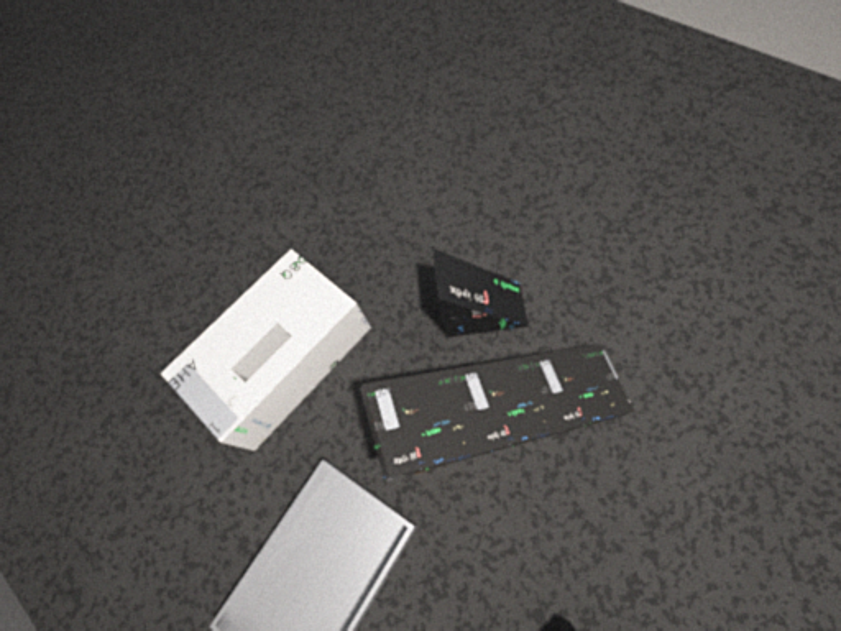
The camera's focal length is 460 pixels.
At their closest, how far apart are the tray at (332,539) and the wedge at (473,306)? 15.0 cm
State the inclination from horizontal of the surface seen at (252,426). 90°
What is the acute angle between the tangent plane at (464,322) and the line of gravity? 0°
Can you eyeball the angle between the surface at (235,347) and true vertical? 89°
